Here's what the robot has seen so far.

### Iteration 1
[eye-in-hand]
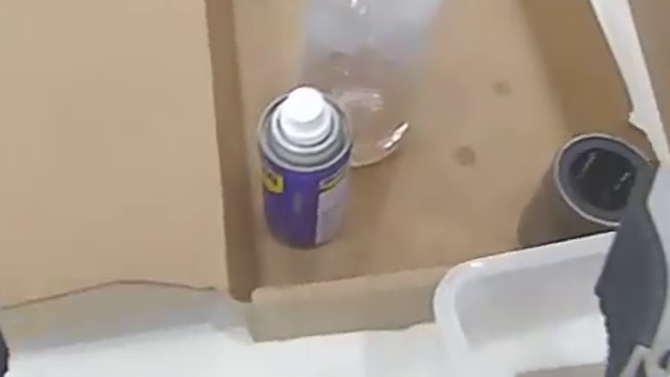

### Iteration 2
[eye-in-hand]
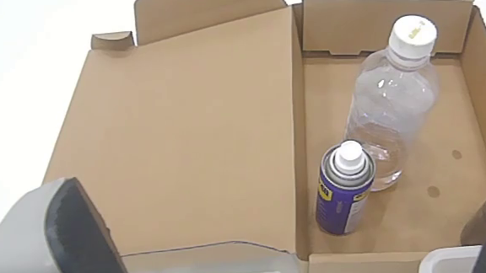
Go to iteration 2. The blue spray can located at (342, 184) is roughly 4 centimetres across.
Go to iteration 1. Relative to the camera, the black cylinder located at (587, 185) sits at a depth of 35 centimetres.
